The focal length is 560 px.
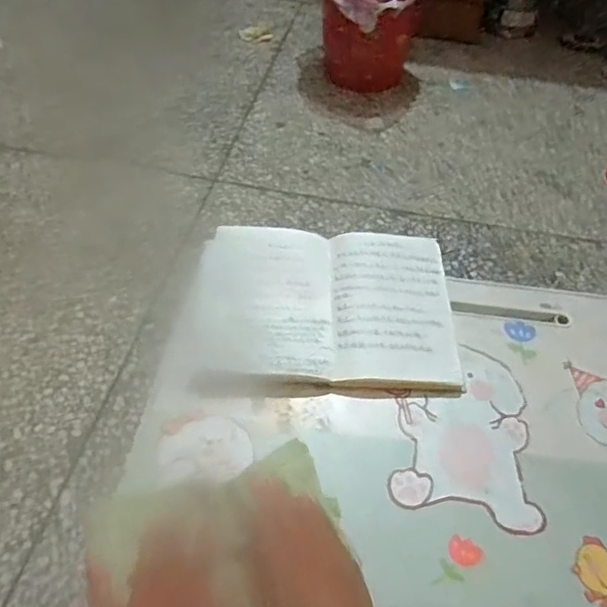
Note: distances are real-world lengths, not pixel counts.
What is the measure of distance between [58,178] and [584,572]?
3.436 feet

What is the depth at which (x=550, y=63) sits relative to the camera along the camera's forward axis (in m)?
1.419

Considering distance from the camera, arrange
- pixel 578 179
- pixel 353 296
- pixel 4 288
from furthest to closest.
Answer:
pixel 578 179 > pixel 4 288 > pixel 353 296

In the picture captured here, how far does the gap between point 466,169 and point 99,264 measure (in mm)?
733

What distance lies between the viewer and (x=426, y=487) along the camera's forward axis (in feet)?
1.661

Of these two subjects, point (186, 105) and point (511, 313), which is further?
point (186, 105)

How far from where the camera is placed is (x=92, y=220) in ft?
3.321

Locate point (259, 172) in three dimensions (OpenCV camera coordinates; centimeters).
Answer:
(-8.7, -26.4, 113.1)

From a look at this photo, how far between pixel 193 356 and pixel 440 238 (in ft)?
2.023

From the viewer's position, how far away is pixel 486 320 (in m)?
0.613

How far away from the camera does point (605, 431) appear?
53.1 centimetres

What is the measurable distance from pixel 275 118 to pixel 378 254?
2.295ft

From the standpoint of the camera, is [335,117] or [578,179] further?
[335,117]

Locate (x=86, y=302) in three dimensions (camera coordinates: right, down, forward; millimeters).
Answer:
(-352, -1, 917)

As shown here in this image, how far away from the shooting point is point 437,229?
104.1 cm

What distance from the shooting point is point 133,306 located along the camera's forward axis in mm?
913

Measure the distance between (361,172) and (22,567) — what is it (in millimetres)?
871

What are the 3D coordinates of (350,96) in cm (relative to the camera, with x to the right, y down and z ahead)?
(11.1, -47.9, 129.7)

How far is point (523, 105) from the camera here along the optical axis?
50.75 inches

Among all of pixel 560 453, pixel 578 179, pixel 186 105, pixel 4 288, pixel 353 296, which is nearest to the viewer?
pixel 560 453

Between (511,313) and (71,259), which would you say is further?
(71,259)

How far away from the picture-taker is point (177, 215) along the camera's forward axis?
102.2cm

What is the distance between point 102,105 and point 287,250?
76.4 centimetres
